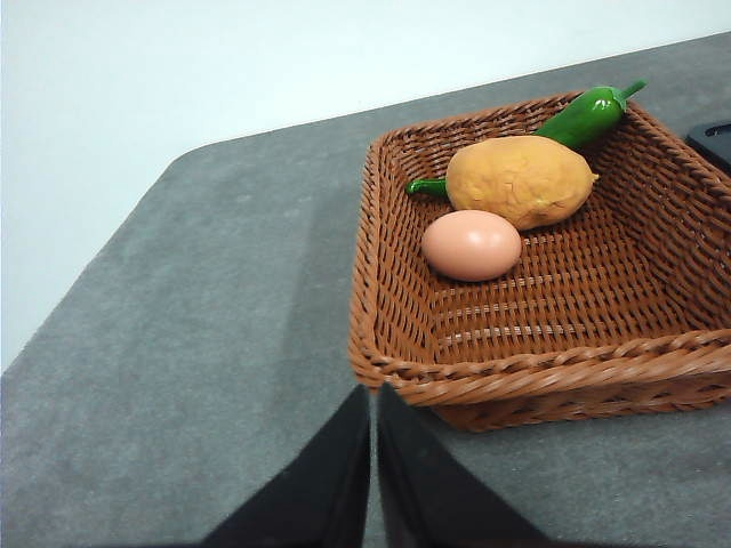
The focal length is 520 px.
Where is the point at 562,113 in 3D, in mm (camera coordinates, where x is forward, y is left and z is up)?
(375, -136, 116)

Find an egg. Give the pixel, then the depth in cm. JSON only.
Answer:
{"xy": [471, 244], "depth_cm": 30.0}

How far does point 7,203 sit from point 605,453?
84.6 centimetres

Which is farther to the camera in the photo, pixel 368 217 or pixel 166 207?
pixel 166 207

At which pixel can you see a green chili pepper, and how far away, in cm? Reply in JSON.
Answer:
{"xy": [591, 114], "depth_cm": 35.7}

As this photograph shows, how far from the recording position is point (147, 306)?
0.40m

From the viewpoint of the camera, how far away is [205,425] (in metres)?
0.29

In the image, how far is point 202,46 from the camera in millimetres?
652

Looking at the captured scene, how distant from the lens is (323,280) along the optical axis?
0.38 meters

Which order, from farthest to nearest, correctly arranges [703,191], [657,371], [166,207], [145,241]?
[166,207] → [145,241] → [703,191] → [657,371]

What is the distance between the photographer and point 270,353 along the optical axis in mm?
325

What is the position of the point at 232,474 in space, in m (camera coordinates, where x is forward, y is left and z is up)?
(0.256, 0.069, -0.098)

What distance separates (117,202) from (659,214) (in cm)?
71.5

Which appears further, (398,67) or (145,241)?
(398,67)

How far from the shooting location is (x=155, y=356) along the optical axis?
0.35m

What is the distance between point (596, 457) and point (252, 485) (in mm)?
156

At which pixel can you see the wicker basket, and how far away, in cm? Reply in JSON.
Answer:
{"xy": [400, 344], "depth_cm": 25.0}

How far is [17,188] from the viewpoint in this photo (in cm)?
74.6

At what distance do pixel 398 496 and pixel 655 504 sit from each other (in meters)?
0.16

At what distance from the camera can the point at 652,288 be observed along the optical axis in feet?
0.94

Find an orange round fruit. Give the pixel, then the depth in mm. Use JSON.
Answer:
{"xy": [520, 182], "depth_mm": 321}
